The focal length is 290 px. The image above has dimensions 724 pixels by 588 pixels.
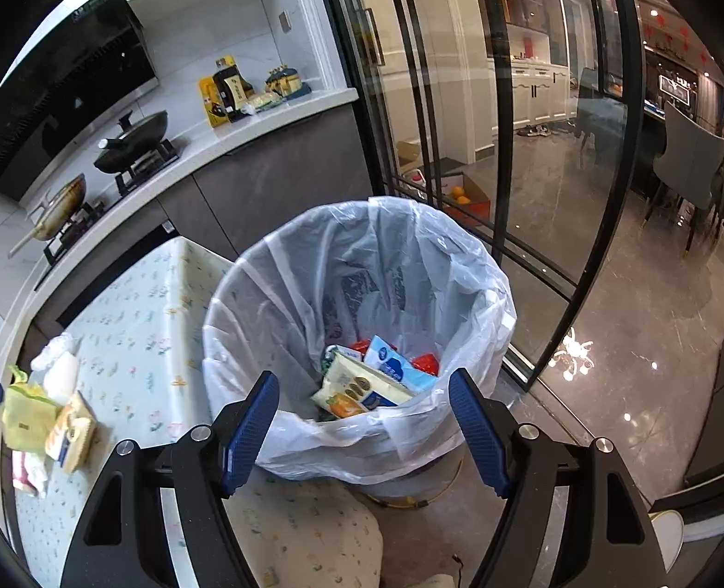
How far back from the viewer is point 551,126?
0.351 meters

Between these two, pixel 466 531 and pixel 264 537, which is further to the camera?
pixel 466 531

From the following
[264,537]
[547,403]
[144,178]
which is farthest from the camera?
[547,403]

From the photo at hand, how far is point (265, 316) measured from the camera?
0.311 m

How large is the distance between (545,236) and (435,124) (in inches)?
15.12

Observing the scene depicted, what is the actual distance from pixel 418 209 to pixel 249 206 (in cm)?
67.1

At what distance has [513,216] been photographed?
22.91 inches

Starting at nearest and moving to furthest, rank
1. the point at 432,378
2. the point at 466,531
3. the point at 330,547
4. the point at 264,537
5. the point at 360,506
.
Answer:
the point at 264,537
the point at 330,547
the point at 432,378
the point at 360,506
the point at 466,531

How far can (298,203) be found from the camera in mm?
868

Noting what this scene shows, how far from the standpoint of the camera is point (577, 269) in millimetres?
472

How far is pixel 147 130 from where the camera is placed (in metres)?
0.615

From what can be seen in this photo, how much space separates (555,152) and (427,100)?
34.6 centimetres

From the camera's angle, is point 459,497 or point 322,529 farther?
point 459,497

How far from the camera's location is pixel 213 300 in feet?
0.782

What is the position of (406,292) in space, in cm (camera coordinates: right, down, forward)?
(6.0, -0.3, 38.2)

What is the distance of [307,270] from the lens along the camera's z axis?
1.115ft

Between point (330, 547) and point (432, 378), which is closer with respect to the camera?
point (330, 547)

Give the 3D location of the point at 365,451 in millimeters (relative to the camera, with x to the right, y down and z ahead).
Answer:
(2, 100, 163)

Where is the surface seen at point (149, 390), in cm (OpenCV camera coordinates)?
(-19.4, 8.6, 19.7)

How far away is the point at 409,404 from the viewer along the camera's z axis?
0.494 feet

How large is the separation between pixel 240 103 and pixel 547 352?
1.265 metres

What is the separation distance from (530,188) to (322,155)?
603 mm

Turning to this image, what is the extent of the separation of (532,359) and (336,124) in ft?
3.069
